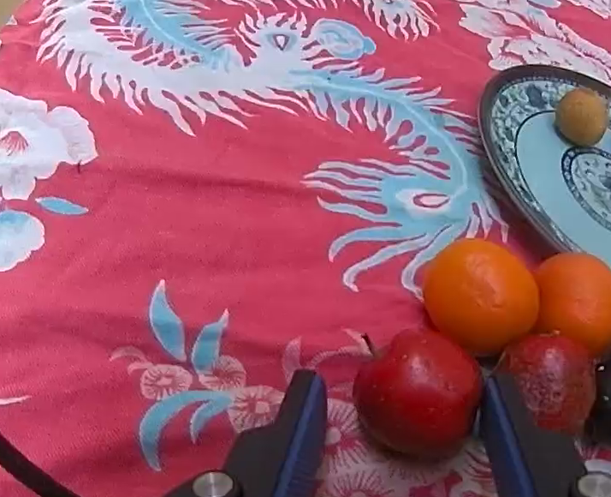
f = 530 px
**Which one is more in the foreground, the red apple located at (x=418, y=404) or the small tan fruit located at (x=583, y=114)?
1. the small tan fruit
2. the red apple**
2.

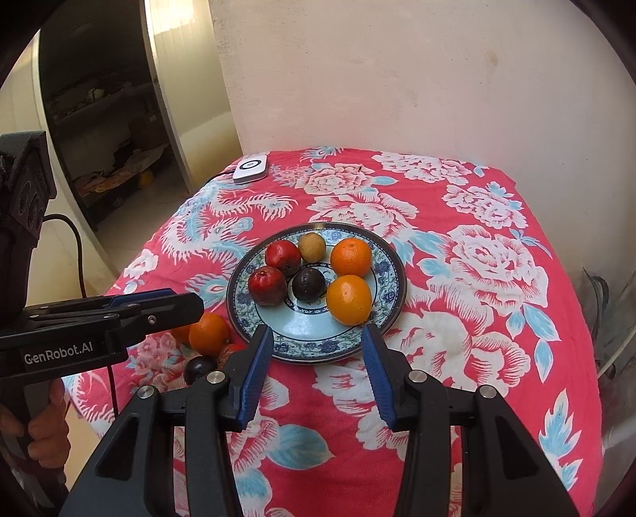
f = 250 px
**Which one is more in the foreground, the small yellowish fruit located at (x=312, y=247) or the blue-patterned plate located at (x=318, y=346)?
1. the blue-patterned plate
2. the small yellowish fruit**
1.

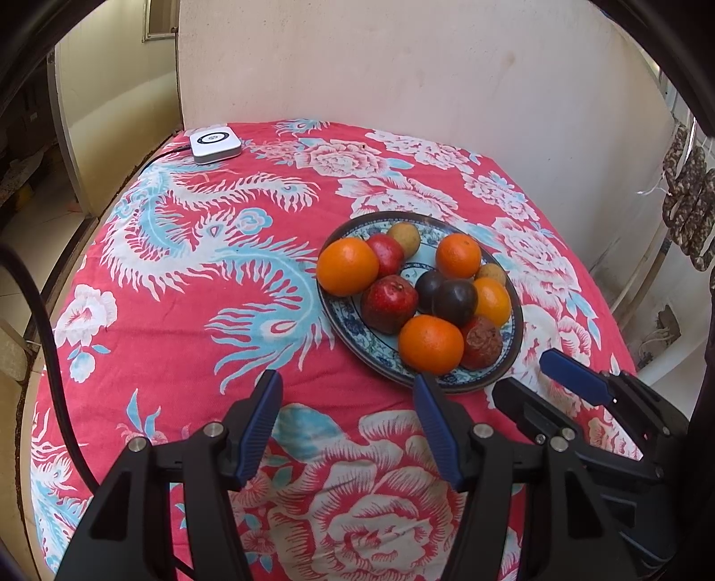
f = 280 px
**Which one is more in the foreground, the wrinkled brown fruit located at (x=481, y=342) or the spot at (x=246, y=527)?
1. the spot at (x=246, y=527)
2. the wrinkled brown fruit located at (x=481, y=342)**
1.

